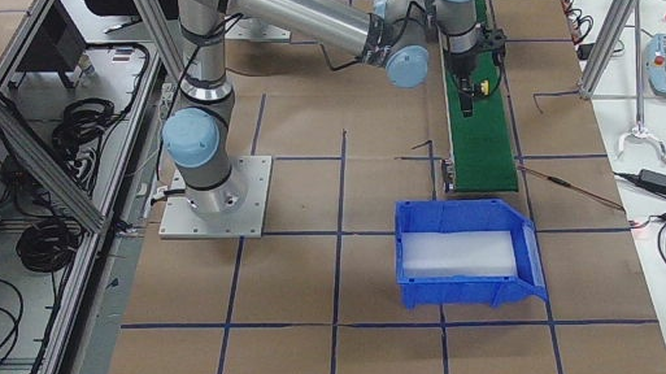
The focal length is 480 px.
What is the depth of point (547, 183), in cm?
124.9
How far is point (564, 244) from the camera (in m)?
1.154
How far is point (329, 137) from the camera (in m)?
1.339
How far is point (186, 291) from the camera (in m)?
1.103
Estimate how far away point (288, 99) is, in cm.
140.8
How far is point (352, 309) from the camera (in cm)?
108.1
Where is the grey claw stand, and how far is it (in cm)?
(640, 131), 141.8 cm
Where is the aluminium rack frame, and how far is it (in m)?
(61, 137), 2.170 m
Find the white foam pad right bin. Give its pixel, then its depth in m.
(436, 253), 1.116 m
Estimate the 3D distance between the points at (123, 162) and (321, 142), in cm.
132.1
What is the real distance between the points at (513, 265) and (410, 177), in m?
0.365
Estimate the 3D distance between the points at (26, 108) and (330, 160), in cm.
193.3
